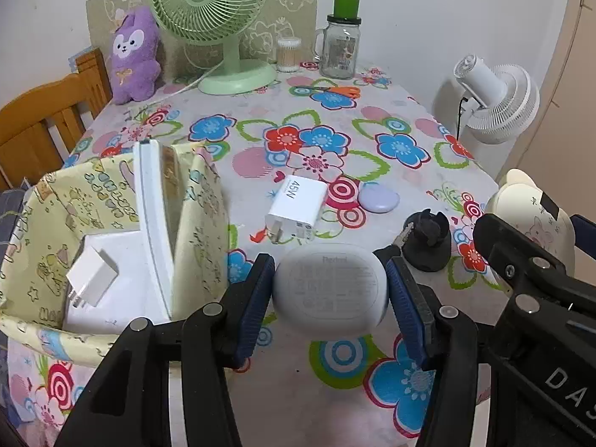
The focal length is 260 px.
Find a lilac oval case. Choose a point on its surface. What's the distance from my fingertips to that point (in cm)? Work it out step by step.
Where the fingertips would meet: at (327, 260), depth ≈ 13.1 cm
Lilac oval case: at (378, 200), depth ≈ 27.4 cm
Ahead = object depth - fingertip depth = 27.4 - 13.1 = 14.3 cm
Right of the fingertips ≈ 5.5 cm
Down from the fingertips ≈ -2.7 cm
Total distance = √(ahead² + right² + down²) = √(14.3² + 5.5² + (-2.7)²) = 15.6 cm
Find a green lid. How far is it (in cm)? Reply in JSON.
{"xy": [346, 7], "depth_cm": 42.2}
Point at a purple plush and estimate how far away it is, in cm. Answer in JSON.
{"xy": [133, 54], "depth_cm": 37.4}
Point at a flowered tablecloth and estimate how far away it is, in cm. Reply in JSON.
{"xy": [283, 375], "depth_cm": 15.5}
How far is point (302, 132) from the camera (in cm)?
36.9
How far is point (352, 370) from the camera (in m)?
0.161
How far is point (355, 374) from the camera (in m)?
0.159
